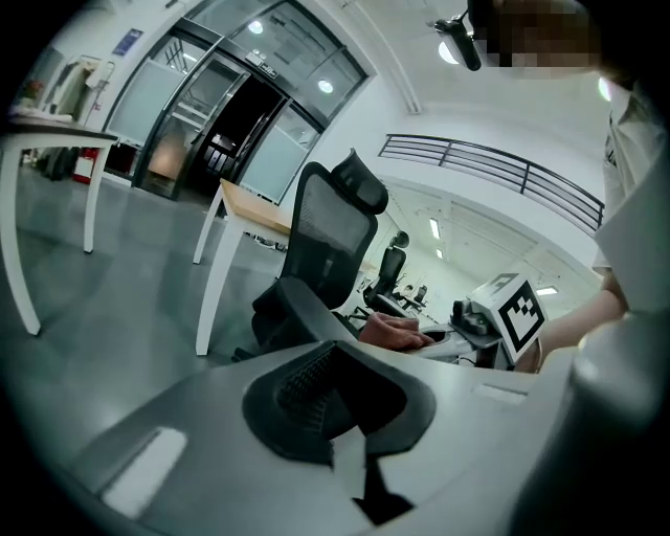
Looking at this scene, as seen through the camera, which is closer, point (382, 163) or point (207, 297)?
point (207, 297)

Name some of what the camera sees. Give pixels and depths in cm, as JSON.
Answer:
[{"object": "cloth", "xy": [393, 330], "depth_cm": 16.4}, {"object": "chair", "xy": [330, 252], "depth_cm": 64.1}]

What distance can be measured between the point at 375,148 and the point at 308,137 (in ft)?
5.352

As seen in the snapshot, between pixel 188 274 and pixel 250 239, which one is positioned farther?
pixel 250 239

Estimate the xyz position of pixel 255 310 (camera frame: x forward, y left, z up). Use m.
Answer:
(0.523, 0.281, -0.157)

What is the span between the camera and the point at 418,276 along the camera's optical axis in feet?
19.804

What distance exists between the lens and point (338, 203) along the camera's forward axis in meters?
0.596

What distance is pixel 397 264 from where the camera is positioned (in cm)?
147.9

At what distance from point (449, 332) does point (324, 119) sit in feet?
12.551

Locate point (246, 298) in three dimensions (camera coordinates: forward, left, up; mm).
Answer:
(1174, 711, -262)

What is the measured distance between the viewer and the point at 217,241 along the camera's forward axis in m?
1.681

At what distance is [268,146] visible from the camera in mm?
2298

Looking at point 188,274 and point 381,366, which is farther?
point 188,274

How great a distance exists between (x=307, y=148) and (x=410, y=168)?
209.3 centimetres

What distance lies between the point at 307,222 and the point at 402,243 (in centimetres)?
132.3

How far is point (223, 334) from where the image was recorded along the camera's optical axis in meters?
0.765

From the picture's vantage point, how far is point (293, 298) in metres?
0.278

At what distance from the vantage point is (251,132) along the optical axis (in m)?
2.196
